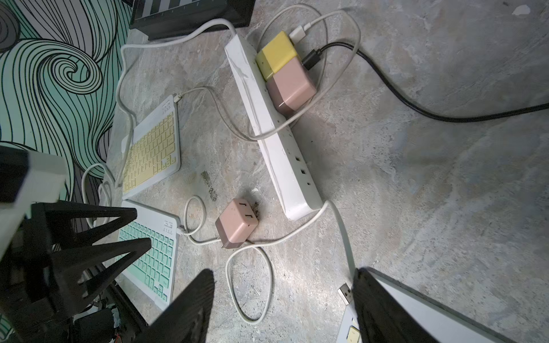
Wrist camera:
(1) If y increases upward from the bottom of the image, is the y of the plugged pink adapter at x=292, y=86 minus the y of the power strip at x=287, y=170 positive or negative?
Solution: positive
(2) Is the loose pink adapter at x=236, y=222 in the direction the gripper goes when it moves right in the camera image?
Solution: no
